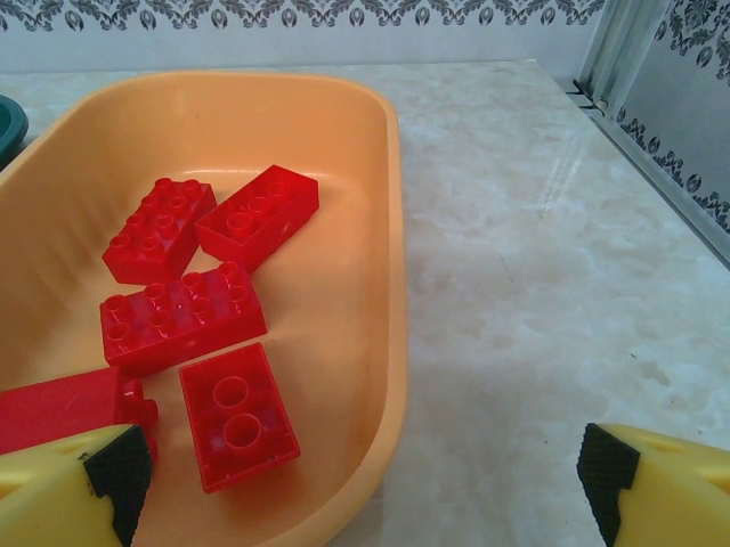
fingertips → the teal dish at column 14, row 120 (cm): 23.6
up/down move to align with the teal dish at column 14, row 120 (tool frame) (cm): up: 4.8
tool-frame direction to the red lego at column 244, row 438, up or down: down
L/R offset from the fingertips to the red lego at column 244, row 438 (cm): left: 4.2
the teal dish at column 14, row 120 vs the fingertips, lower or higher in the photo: higher
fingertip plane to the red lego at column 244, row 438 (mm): 46
